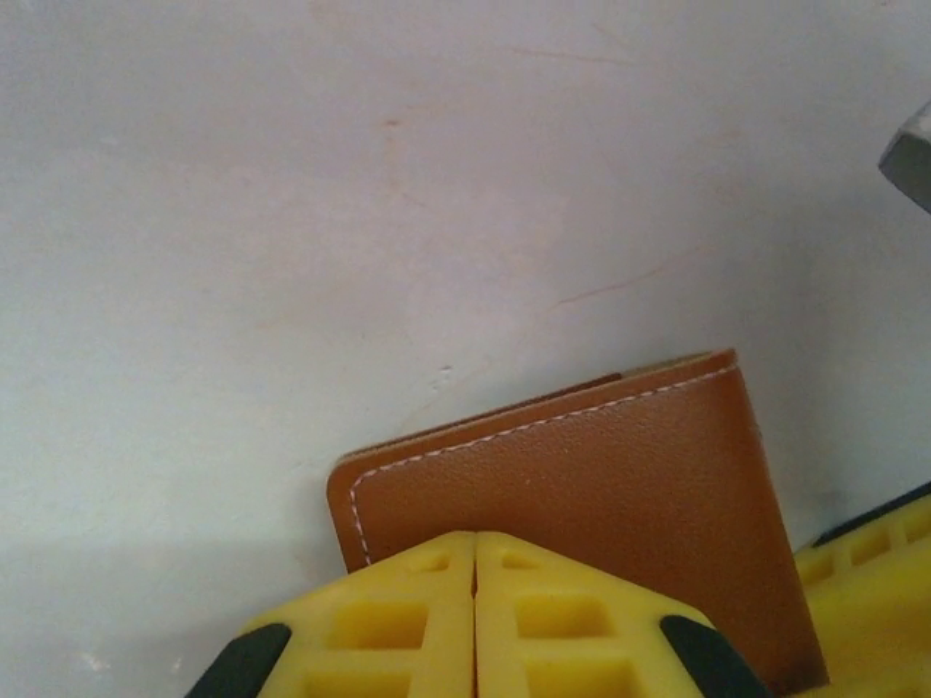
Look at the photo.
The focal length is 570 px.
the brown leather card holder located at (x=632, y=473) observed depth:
9.5 cm.
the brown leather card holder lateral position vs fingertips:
2.6 cm right.
